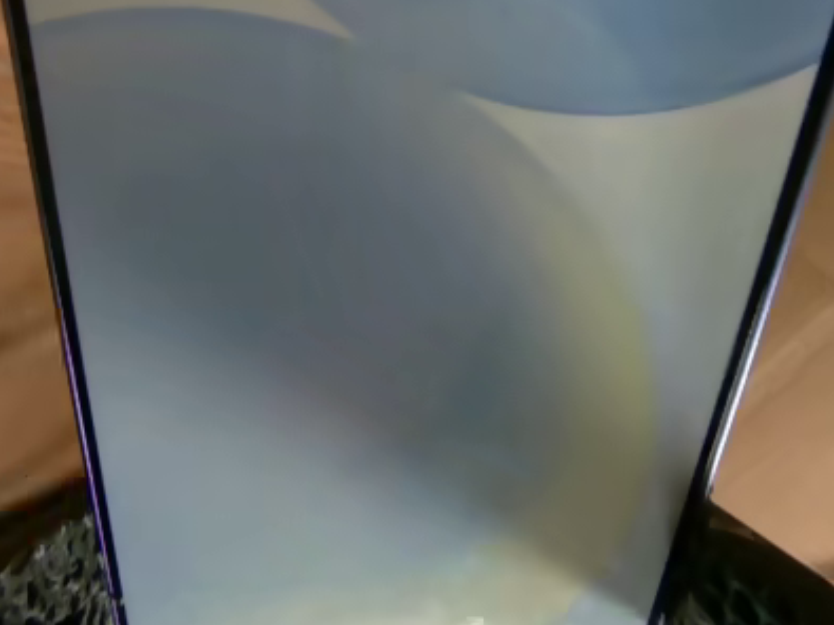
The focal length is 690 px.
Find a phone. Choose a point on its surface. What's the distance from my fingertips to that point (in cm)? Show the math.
Where the fingertips would meet: pixel (394, 527), depth ≈ 9.5 cm
Phone: pixel (425, 125), depth ≈ 6.7 cm
Ahead = object depth - fingertip depth = 6.7 - 9.5 = -2.8 cm
Right of the fingertips ≈ 0.3 cm
Down from the fingertips ≈ -4.9 cm
Distance = √(ahead² + right² + down²) = √((-2.8)² + 0.3² + (-4.9)²) = 5.7 cm
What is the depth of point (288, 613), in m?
0.093
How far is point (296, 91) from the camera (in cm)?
6.6
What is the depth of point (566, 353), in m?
0.076
